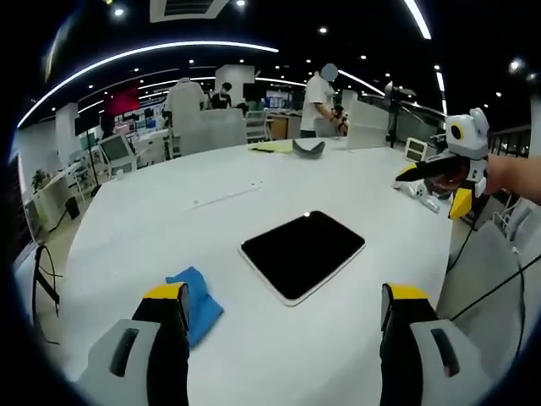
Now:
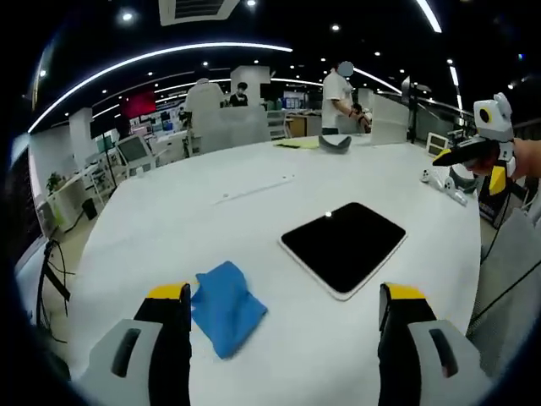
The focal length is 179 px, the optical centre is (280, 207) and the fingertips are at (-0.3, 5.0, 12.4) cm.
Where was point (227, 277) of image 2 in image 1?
[190, 280]
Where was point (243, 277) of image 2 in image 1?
[203, 281]
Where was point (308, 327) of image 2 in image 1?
[258, 328]
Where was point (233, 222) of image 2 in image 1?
[201, 229]
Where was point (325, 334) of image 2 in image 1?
[272, 335]
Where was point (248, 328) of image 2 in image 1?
[206, 326]
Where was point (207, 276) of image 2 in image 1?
[174, 279]
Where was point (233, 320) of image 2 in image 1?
[193, 319]
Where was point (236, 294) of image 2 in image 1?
[197, 296]
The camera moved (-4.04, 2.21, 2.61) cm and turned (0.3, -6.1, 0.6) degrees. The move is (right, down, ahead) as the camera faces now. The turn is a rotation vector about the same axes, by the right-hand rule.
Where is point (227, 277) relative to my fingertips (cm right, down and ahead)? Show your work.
Match in image 1: (190, 280)
Lens distortion: too large to triangulate
Depth: about 22.9 cm
Right of the camera: about -7.4 cm
Down from the camera: about 9.8 cm
Offset = (right, down, depth) - fingertips = (-7.4, 9.8, 22.9) - (-0.3, 5.0, 12.4) = (-7.1, 4.8, 10.5) cm
Between the fingers? no
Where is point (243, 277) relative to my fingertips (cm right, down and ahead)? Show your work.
Match in image 1: (203, 281)
Lens distortion: too large to triangulate
Depth: about 22.9 cm
Right of the camera: about -5.2 cm
Down from the camera: about 9.7 cm
Offset = (right, down, depth) - fingertips = (-5.2, 9.7, 22.9) - (-0.3, 5.0, 12.4) = (-4.9, 4.7, 10.5) cm
Between the fingers? no
